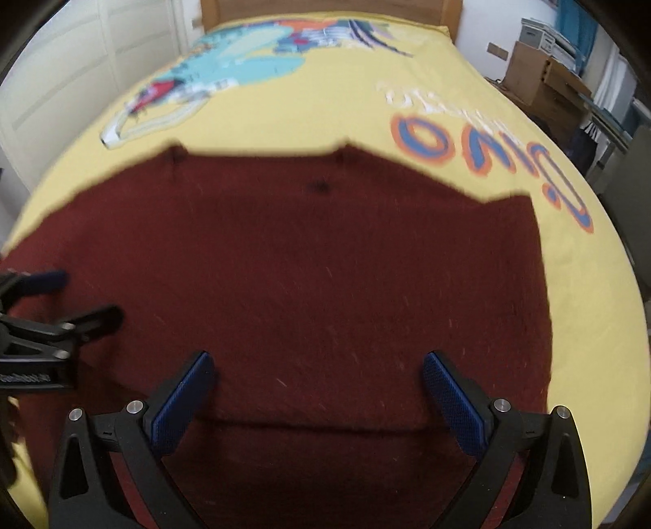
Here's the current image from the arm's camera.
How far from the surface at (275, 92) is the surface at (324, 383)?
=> Approx. 38.1 cm
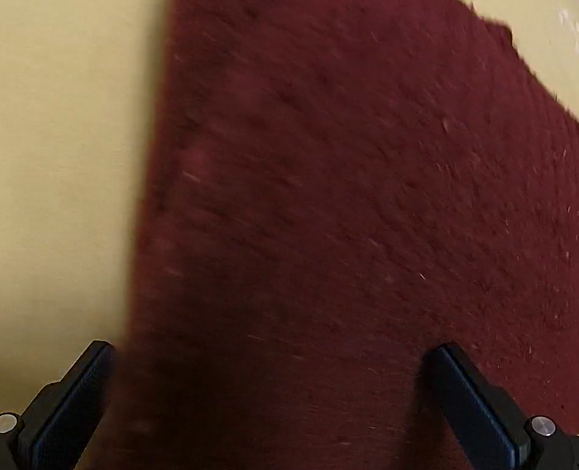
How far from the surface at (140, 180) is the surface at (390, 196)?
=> Approx. 7.7 cm
